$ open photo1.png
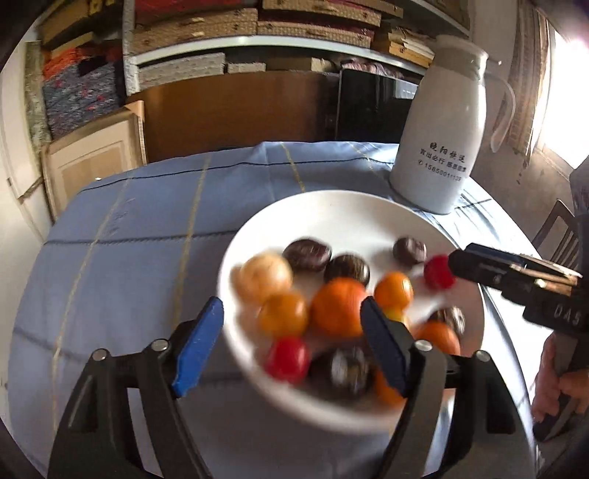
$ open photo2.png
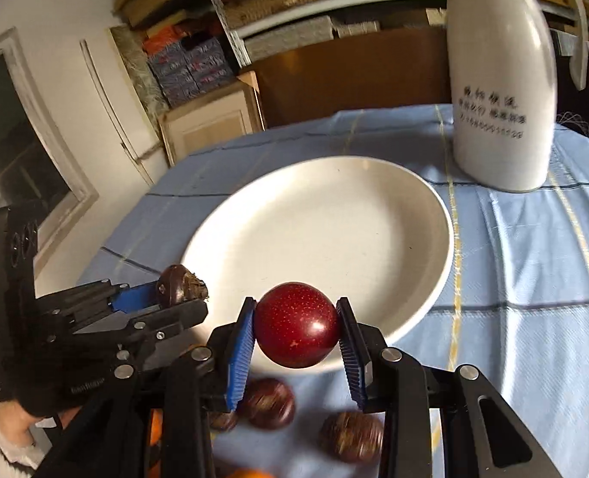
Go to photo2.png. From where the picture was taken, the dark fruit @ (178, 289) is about 6.5 inches away.
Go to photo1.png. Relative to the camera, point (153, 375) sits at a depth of 2.1 inches.
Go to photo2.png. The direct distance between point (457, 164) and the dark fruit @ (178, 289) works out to 13.6 inches.
